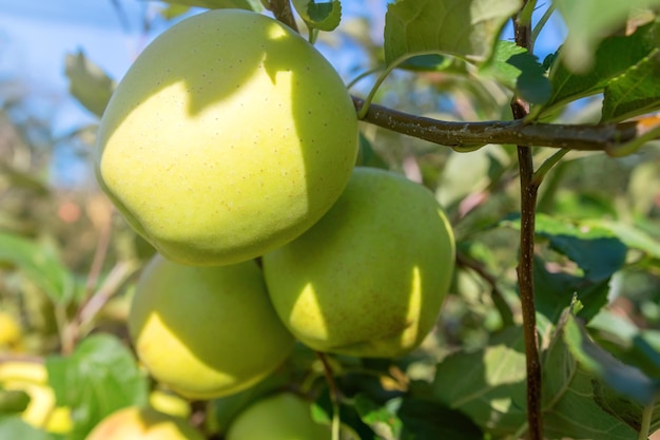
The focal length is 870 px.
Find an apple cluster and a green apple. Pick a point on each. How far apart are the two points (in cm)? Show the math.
Apple cluster: pixel (260, 209), depth ~ 25.8 cm
Green apple: pixel (226, 138), depth ~ 25.0 cm
Difference in the image plane ~ 2.2 cm
Depth difference = 25.8 - 25.0 = 0.8 cm
Distance = sqrt(difference in the image plane**2 + depth difference**2) = sqrt(2.2**2 + 0.8**2) = 2.3 cm
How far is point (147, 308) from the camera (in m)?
0.342
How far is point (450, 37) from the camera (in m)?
0.238
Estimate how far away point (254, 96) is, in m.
0.251
